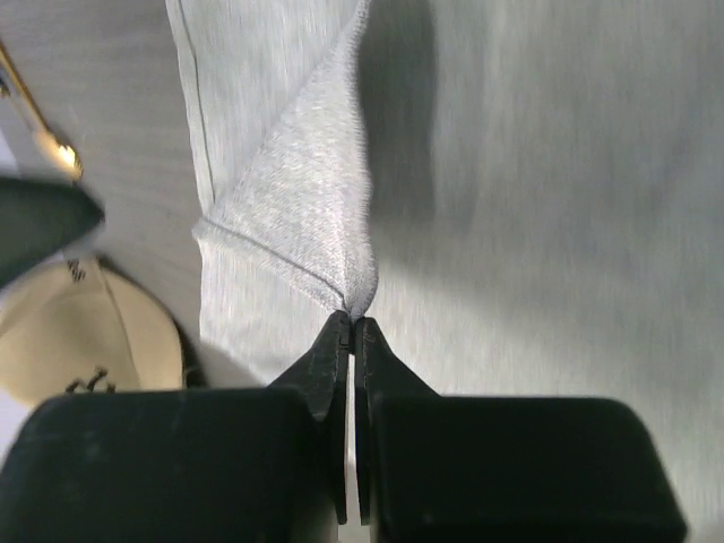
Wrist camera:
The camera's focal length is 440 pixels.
In camera coordinates, the surface at 641,223 has a depth of 11.1 cm.
The surface at 641,223 lies at a distance from the surface at 111,257 of about 43.9 cm.
The surface at 111,257 lies at roughly 42.0 cm from the camera.
